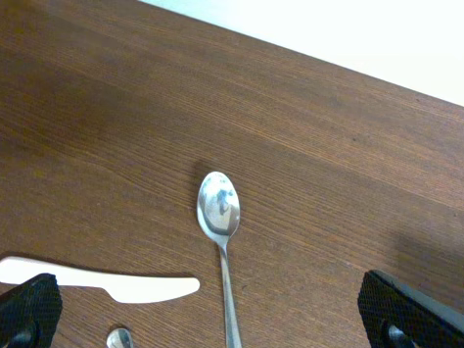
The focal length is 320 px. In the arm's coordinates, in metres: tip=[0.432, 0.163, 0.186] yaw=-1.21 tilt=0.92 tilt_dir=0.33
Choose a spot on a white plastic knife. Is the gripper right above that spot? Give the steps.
White plastic knife: at (131, 289)
Where the gripper would land: (198, 320)
Error right in the image ~ -0.059 m
Error up in the image ~ 0.023 m
Image right, in the arm's axes = (cos(yaw), sin(yaw)) = (cos(-1.21), sin(-1.21)) = (0.353, -0.936)
Image up, in the arm's axes = (-sin(yaw), cos(yaw)) = (0.936, 0.353)
Move = error right * image right + error up * image up = -0.059 * (0.353, -0.936) + 0.023 * (0.936, 0.353) = (0.001, 0.063) m
New position = tip + move = (0.432, 0.163) + (0.001, 0.063) = (0.433, 0.226) m
Length of the move = sqrt(0.001**2 + 0.063**2) = 0.063 m
Lined up (within 0.02 m)? 0.063 >= 0.02, so no
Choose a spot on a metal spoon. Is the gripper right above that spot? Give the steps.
Metal spoon: at (218, 204)
Where the gripper would land: (198, 320)
Error right in the image ~ 0.016 m
Error up in the image ~ 0.098 m
Image right, in the arm's axes = (cos(yaw), sin(yaw)) = (cos(-1.21), sin(-1.21)) = (0.353, -0.936)
Image up, in the arm's axes = (-sin(yaw), cos(yaw)) = (0.936, 0.353)
Move = error right * image right + error up * image up = 0.016 * (0.353, -0.936) + 0.098 * (0.936, 0.353) = (0.097, 0.020) m
New position = tip + move = (0.432, 0.163) + (0.097, 0.020) = (0.529, 0.183) m
Length of the move = sqrt(0.097**2 + 0.020**2) = 0.099 m
Lined up (within 0.02 m)? 0.099 >= 0.02, so no
